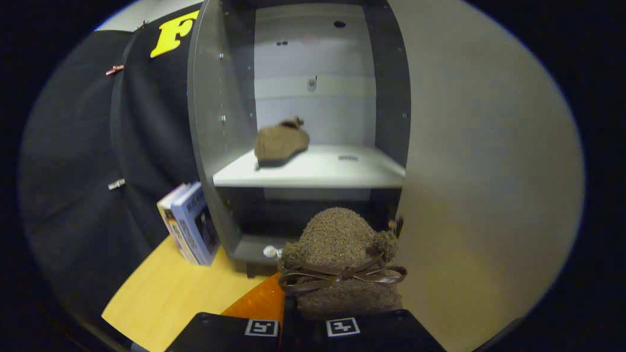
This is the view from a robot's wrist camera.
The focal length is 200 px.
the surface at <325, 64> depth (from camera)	45.9 cm.
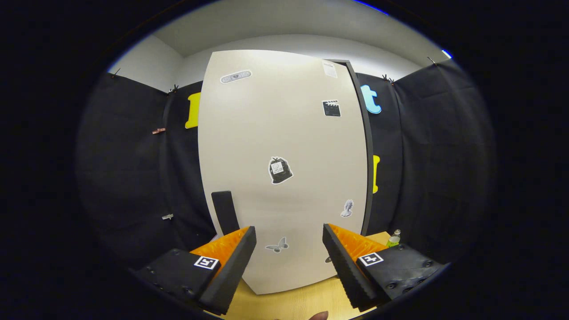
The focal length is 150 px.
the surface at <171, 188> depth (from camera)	72.2 cm.
